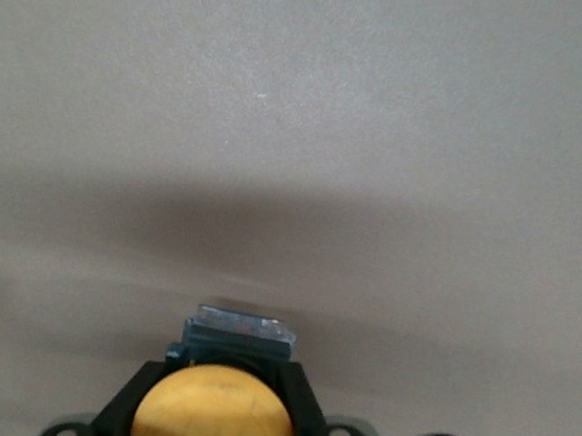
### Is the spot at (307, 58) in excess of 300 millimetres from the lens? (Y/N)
N.

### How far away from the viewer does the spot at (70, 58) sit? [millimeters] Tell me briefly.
Roughly 214 millimetres from the viewpoint.

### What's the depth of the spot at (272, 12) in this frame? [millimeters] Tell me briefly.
Maybe 216 millimetres.

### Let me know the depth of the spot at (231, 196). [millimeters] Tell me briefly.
Depth: 225 millimetres.

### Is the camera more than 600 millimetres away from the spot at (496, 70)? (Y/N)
N.

